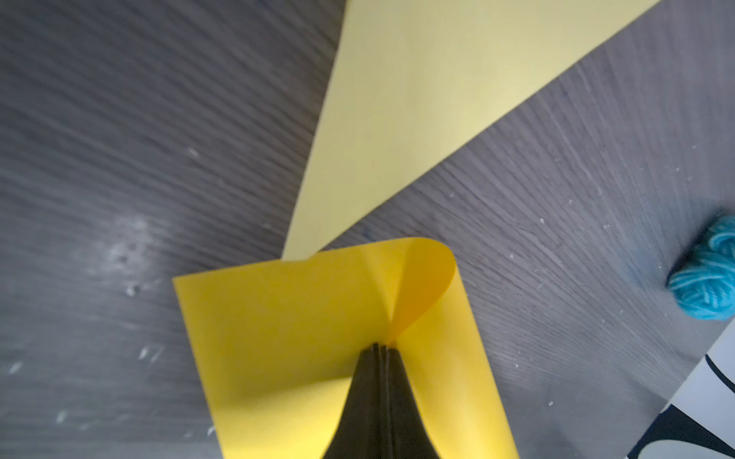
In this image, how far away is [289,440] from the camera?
89mm

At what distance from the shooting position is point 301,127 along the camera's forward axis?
61mm

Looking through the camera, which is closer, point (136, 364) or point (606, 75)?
point (136, 364)

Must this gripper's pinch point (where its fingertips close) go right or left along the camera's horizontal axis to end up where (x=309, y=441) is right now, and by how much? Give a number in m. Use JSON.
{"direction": "left", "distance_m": 0.023}

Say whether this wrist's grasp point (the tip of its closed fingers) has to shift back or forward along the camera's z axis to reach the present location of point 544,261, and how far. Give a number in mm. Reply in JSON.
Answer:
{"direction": "forward", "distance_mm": 26}

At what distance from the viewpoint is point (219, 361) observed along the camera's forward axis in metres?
0.071

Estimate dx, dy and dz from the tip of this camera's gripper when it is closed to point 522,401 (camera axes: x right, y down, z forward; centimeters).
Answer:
(9.6, 5.9, 7.1)

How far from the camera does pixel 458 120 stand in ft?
0.247

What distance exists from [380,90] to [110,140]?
0.056m

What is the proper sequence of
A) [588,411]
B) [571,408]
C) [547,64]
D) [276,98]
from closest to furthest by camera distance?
[276,98], [547,64], [571,408], [588,411]

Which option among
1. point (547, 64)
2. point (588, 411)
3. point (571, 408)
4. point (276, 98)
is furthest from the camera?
point (588, 411)

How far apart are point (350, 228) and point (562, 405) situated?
0.238m

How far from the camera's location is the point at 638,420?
34.0cm

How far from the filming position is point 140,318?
61 mm

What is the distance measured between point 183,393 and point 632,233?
0.221 meters

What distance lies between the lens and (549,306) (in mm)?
138

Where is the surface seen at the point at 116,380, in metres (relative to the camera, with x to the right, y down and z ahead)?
(-0.064, 0.037, 0.063)

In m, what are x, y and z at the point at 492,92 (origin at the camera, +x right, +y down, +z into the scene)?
(0.035, -0.036, 0.076)

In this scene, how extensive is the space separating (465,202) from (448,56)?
4.3cm

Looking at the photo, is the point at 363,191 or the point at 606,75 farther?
the point at 606,75

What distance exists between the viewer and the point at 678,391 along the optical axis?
0.430 meters

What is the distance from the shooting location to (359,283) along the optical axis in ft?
0.268

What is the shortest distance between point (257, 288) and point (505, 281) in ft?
0.330

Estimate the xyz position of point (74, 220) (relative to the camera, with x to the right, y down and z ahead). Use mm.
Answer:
(-59, 0, 50)

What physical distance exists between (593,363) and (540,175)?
18.6cm

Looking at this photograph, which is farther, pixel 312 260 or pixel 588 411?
pixel 588 411

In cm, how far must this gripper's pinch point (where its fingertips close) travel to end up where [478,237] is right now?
6.0
